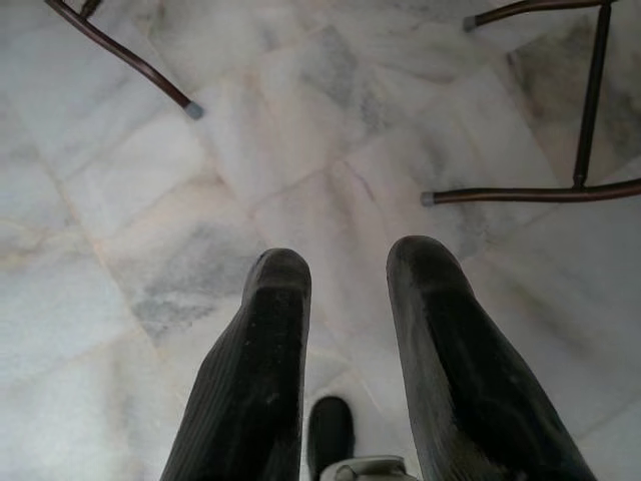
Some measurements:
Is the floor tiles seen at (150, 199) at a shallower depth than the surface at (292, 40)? Yes.
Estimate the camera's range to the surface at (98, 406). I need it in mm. 633
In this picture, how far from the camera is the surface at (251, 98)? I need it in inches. 30.9
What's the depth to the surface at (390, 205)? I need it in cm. 72.8
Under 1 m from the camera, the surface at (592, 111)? Yes.
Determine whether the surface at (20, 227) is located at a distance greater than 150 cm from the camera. No.
